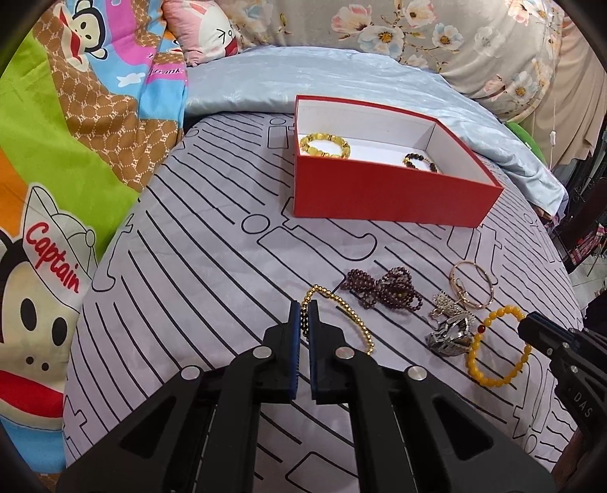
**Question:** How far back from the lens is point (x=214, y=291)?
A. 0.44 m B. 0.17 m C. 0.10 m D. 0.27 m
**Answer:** B

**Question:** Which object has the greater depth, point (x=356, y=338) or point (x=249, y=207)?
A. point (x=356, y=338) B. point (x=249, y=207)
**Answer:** B

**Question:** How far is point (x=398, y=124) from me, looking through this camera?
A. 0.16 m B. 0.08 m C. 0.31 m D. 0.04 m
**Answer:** C

